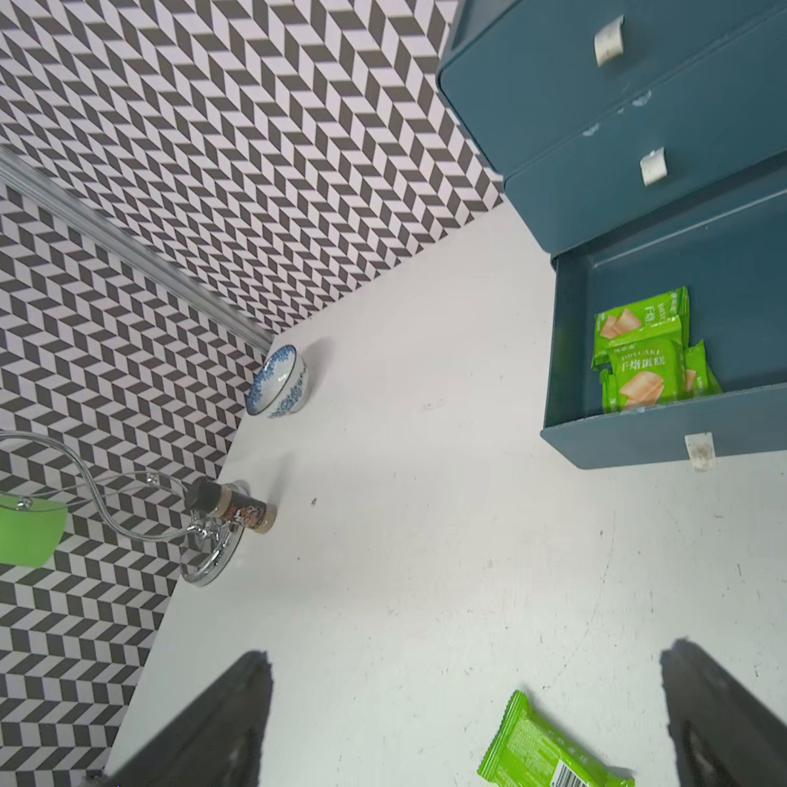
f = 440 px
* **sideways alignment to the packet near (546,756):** Right: 63 millimetres
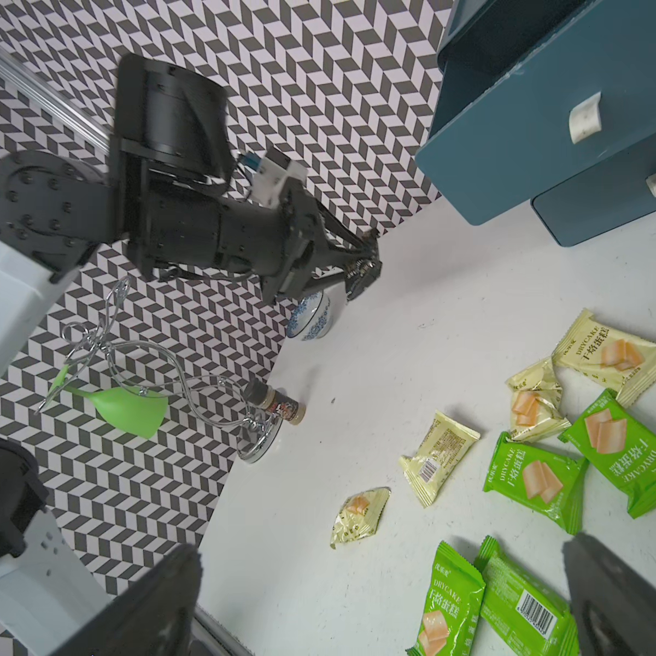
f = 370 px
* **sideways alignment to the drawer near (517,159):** Right: 93 millimetres
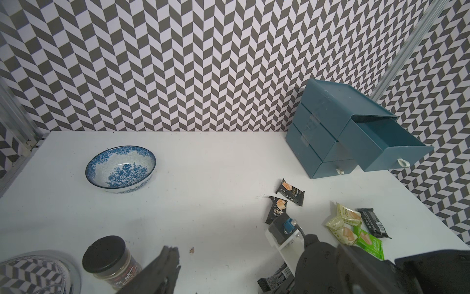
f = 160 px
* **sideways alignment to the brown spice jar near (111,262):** Left: 173 millimetres
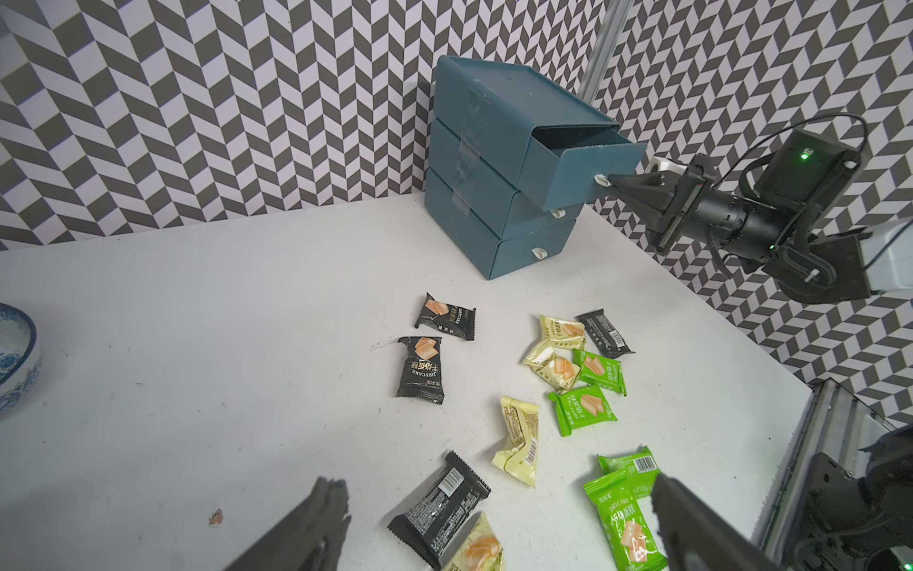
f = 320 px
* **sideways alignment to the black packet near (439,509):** Left: 36 millimetres
